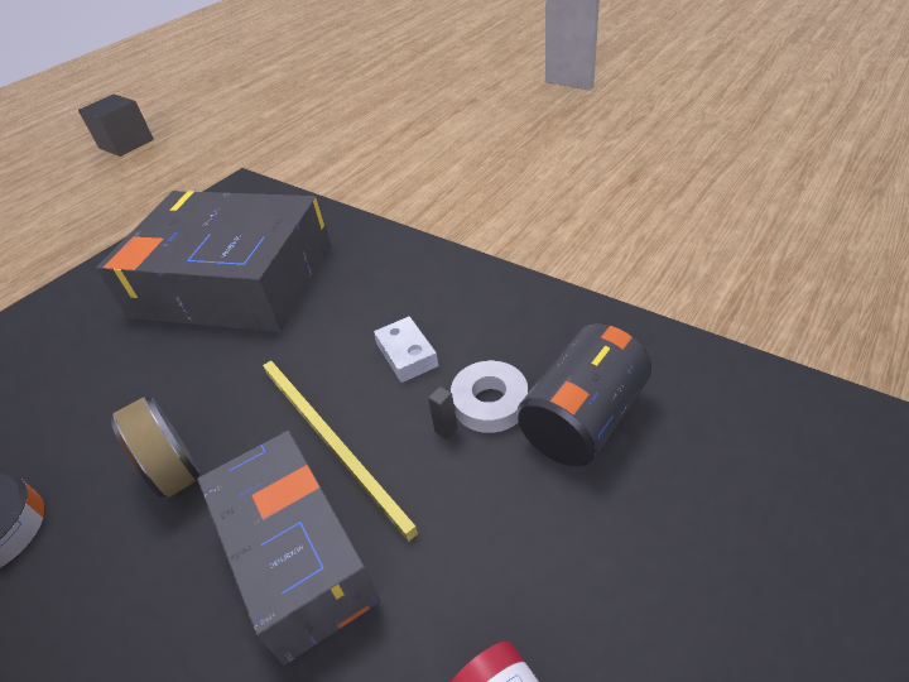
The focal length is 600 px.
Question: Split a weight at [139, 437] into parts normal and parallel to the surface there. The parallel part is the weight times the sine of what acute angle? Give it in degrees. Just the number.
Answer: 28

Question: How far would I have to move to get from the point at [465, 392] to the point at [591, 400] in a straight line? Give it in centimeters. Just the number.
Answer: 13

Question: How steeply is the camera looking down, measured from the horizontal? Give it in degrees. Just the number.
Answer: 45

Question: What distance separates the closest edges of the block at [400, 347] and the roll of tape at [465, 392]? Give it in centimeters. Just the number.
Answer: 4

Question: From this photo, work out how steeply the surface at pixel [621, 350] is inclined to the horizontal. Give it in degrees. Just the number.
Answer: 24

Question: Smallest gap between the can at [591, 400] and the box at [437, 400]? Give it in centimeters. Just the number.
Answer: 6

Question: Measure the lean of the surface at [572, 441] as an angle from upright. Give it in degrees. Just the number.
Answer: 0

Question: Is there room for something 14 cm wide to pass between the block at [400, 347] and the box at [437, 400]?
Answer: No.

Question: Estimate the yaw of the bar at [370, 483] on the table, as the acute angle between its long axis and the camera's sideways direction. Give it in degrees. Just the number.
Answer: 50

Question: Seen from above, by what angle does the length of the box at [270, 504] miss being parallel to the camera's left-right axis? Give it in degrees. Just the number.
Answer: 57

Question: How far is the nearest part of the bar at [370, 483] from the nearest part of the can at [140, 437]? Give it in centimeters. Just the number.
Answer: 10

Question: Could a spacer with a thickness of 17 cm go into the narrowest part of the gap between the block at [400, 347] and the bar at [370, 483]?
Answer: No.

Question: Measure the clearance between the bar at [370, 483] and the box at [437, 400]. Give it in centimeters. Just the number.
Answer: 7

